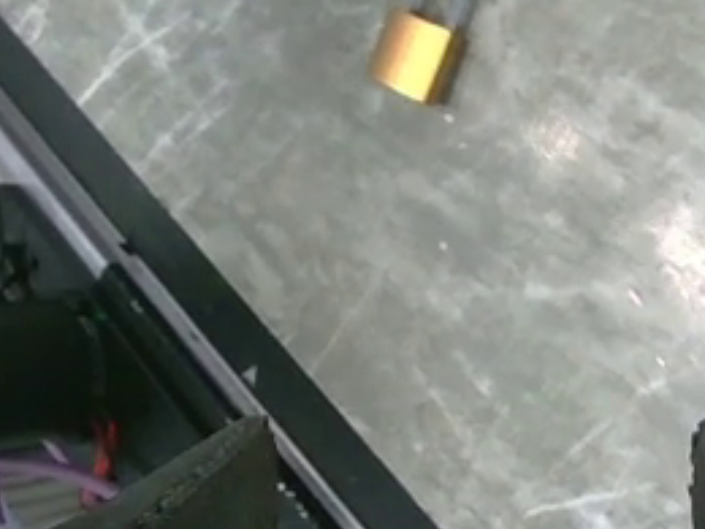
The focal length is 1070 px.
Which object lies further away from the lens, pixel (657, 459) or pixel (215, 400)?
Pixel (215, 400)
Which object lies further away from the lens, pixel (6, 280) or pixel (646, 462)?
Pixel (6, 280)
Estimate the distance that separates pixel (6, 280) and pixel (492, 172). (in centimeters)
27.2 centimetres
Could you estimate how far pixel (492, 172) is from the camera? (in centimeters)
36.5 centimetres
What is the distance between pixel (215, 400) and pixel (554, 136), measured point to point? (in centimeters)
19.4 centimetres
